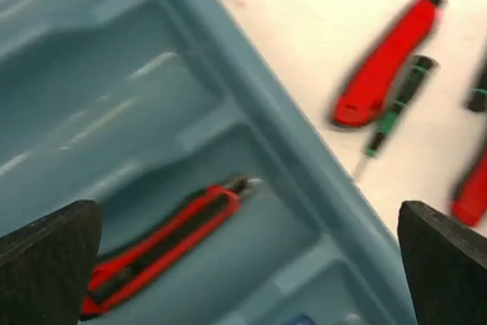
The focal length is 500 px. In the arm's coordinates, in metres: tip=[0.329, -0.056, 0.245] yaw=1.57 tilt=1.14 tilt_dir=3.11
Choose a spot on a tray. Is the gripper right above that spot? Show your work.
Tray: pixel (51, 61)
Where the gripper would land: (244, 257)
Offset right in the image ≈ -0.143 m
Offset up in the image ≈ 0.139 m
Image right, in the arm's axes = (cos(yaw), sin(yaw)) = (cos(1.57), sin(1.57)) = (0.001, 1.000)
Image up, in the arm's axes = (-sin(yaw), cos(yaw)) = (-1.000, 0.001)
Move = offset right × image right + offset up × image up = -0.143 × (0.001, 1.000) + 0.139 × (-1.000, 0.001) = (-0.139, -0.143) m
Target = tip + move = (0.329, -0.056) + (-0.139, -0.143) = (0.190, -0.199) m
Distance to move = √((-0.139)² + (-0.143)²) = 0.199 m
Lined up (within 0.02 m)? 0.199 ≥ 0.02, so no
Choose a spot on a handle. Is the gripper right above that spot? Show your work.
Handle: pixel (360, 102)
Where the gripper would land: (244, 257)
Offset right in the image ≈ 0.093 m
Offset up in the image ≈ 0.122 m
Image right, in the arm's axes = (cos(yaw), sin(yaw)) = (cos(1.57), sin(1.57)) = (0.001, 1.000)
Image up, in the arm's axes = (-sin(yaw), cos(yaw)) = (-1.000, 0.001)
Move = offset right × image right + offset up × image up = 0.093 × (0.001, 1.000) + 0.122 × (-1.000, 0.001) = (-0.122, 0.093) m
Target = tip + move = (0.329, -0.056) + (-0.122, 0.093) = (0.207, 0.037) m
Distance to move = √((-0.122)² + 0.093²) = 0.153 m
Lined up (within 0.02 m)? 0.153 ≥ 0.02, so no
